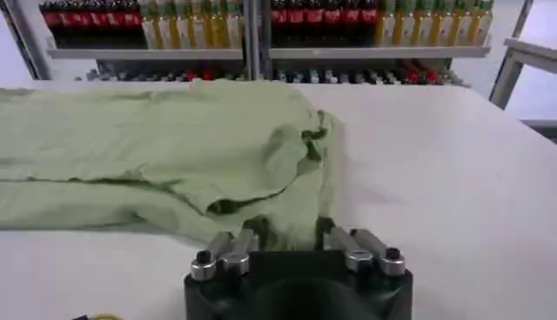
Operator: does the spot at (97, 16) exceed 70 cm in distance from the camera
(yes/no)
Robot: Yes
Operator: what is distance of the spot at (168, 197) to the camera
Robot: 25.9 cm or so.
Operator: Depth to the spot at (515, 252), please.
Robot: It's roughly 20.5 cm from the lens.
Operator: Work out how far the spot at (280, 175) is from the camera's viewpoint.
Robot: The depth is 28.1 cm.
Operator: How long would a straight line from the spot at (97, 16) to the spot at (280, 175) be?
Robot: They're about 135.6 cm apart.
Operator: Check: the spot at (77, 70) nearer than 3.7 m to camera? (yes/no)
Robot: Yes
